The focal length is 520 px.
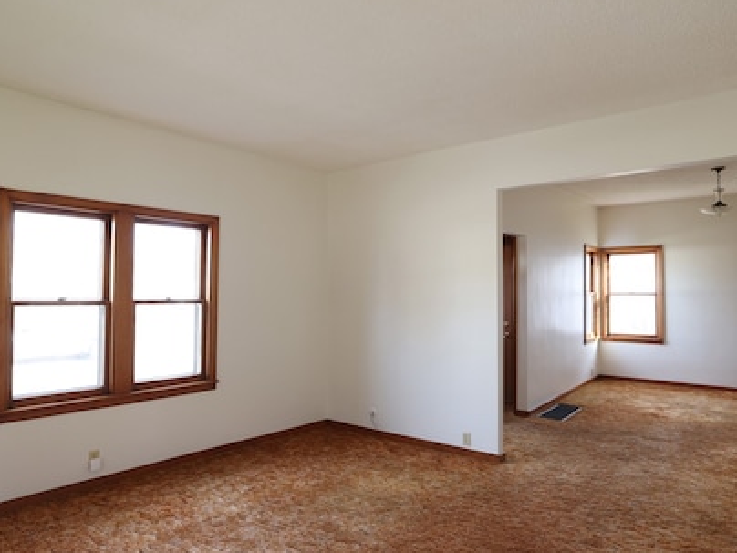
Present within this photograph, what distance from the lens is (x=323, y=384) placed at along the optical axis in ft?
18.8

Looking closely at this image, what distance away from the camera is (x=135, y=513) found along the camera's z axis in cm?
327

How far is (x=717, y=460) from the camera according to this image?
4.83 metres

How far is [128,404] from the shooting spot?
3.87 m

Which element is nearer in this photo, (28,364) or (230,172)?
(28,364)

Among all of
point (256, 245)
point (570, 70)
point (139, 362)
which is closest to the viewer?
point (570, 70)

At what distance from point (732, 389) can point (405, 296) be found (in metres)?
5.68

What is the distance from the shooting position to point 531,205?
6.62m

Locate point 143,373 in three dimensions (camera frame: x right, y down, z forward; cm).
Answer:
(-185, 79, 410)

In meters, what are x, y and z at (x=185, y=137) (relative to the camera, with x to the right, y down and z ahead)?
(-1.58, -1.19, 4.34)

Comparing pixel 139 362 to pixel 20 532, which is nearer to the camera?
pixel 20 532

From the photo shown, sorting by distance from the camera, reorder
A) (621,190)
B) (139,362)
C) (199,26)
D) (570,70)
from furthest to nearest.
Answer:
(621,190), (139,362), (570,70), (199,26)

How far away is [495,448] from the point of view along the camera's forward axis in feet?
15.2

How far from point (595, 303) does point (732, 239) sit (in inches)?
77.4

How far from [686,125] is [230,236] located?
3.61m

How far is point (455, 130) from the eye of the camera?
4425 millimetres

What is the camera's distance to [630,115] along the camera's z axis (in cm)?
405

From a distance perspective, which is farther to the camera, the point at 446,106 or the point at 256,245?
the point at 256,245

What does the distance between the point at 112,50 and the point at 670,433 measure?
604 cm

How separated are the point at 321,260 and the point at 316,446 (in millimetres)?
1981

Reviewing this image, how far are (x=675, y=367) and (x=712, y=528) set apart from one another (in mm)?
5498

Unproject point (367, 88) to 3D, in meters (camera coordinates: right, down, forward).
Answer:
(-0.02, -1.23, 3.45)

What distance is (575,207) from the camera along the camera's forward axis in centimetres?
795
